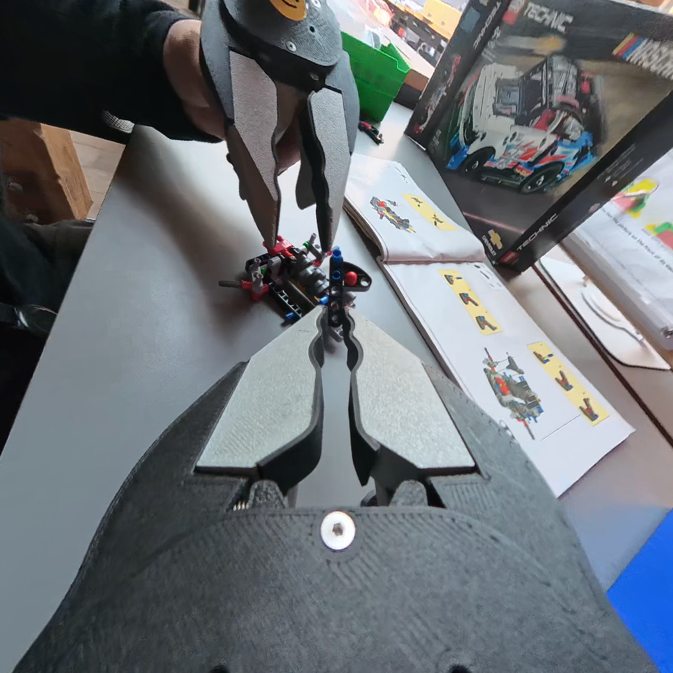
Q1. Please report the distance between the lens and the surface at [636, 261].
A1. about 365 mm

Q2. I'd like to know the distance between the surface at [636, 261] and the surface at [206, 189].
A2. about 528 mm

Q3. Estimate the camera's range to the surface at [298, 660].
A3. about 37 mm

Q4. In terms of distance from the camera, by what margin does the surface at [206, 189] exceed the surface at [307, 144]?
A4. about 104 mm

